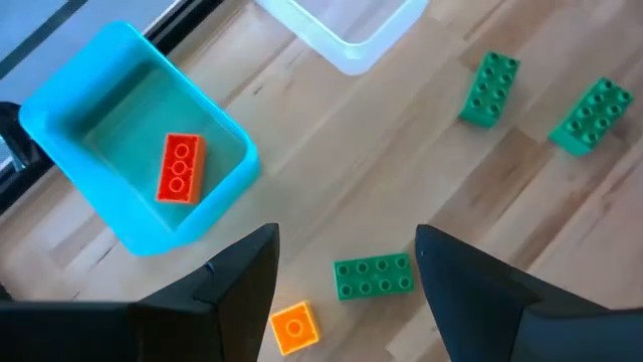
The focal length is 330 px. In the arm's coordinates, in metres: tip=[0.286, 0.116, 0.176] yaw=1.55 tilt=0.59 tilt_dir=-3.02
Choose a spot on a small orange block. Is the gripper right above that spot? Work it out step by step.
Small orange block: pixel (292, 329)
Spot straight below the gripper: (356, 254)
Gap right in the image ≈ -0.054 m
Gap up in the image ≈ -0.061 m
Image right, in the arm's axes = (cos(yaw), sin(yaw)) = (cos(1.55), sin(1.55)) = (0.021, 1.000)
Image up, in the arm's axes = (-sin(yaw), cos(yaw)) = (-1.000, 0.021)
Move = gap right * image right + gap up * image up = -0.054 * (0.021, 1.000) + (-0.061) * (-1.000, 0.021) = (0.060, -0.055) m
New position = tip + move = (0.286, 0.116) + (0.060, -0.055) = (0.346, 0.061) m
Distance to move = sqrt(0.060^2 + (-0.055)^2) = 0.081 m
Lined up (within 0.02 m)? 0.081 >= 0.02, so no
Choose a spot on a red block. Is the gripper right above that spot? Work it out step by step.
Red block: pixel (181, 168)
Spot straight below the gripper: (356, 254)
Gap right in the image ≈ -0.162 m
Gap up in the image ≈ 0.079 m
Image right, in the arm's axes = (cos(yaw), sin(yaw)) = (cos(1.55), sin(1.55)) = (0.021, 1.000)
Image up, in the arm's axes = (-sin(yaw), cos(yaw)) = (-1.000, 0.021)
Move = gap right * image right + gap up * image up = -0.162 * (0.021, 1.000) + 0.079 * (-1.000, 0.021) = (-0.082, -0.160) m
New position = tip + move = (0.286, 0.116) + (-0.082, -0.160) = (0.204, -0.044) m
Distance to move = sqrt((-0.082)^2 + (-0.160)^2) = 0.180 m
Lined up (within 0.02 m)? 0.180 >= 0.02, so no
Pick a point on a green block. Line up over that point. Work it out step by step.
Green block: pixel (374, 277)
Spot straight below the gripper: (356, 254)
Gap right in the image ≈ 0.014 m
Gap up in the image ≈ -0.020 m
Image right, in the arm's axes = (cos(yaw), sin(yaw)) = (cos(1.55), sin(1.55)) = (0.021, 1.000)
Image up, in the arm's axes = (-sin(yaw), cos(yaw)) = (-1.000, 0.021)
Move = gap right * image right + gap up * image up = 0.014 * (0.021, 1.000) + (-0.020) * (-1.000, 0.021) = (0.020, 0.014) m
New position = tip + move = (0.286, 0.116) + (0.020, 0.014) = (0.306, 0.130) m
Distance to move = sqrt(0.020^2 + 0.014^2) = 0.024 m
Lined up before the move (within 0.02 m)? 0.024 >= 0.02, so no
